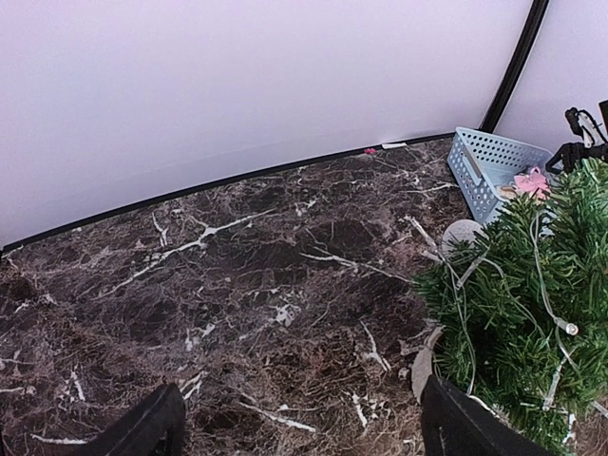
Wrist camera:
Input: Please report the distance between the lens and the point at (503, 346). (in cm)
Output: 17.4 centimetres
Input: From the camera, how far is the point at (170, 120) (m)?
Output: 0.428 metres
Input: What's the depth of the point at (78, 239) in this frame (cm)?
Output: 41.5 centimetres
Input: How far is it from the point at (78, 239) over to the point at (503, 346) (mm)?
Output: 525 millimetres
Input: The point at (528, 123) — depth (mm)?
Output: 690 millimetres
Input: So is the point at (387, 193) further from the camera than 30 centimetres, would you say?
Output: yes
